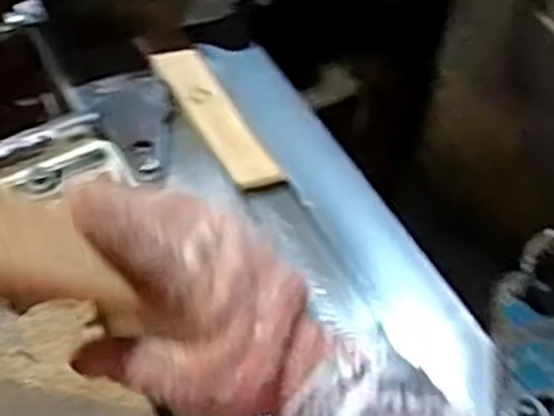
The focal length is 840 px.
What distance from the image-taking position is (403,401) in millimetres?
421

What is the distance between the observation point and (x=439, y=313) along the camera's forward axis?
726mm

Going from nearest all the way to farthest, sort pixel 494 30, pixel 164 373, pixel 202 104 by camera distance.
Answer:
pixel 164 373, pixel 494 30, pixel 202 104

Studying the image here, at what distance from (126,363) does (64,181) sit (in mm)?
412

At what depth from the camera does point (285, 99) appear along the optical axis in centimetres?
84.9

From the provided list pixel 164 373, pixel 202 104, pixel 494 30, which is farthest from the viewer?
pixel 202 104

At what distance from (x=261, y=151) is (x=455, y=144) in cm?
17.8

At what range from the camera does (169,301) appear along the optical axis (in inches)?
15.40

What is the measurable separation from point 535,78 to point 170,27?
36.1 cm

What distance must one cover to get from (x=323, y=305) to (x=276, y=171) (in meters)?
0.136

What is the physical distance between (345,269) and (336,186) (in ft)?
0.276

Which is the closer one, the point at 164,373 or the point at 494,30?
the point at 164,373

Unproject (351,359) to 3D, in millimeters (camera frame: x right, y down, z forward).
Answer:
(36, 75, 422)

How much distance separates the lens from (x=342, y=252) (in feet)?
2.482

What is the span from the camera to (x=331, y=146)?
0.806 m

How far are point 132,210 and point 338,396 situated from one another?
13.7cm

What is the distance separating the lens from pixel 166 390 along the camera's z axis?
1.321 ft

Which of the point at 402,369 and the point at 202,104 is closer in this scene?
the point at 402,369

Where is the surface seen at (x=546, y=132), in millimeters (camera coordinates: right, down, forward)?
(203, -56, 681)

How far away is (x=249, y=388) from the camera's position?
401 millimetres

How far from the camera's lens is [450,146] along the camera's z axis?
0.821 meters

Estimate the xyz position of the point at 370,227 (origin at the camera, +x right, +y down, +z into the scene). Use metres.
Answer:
(0.081, 0.018, 0.764)
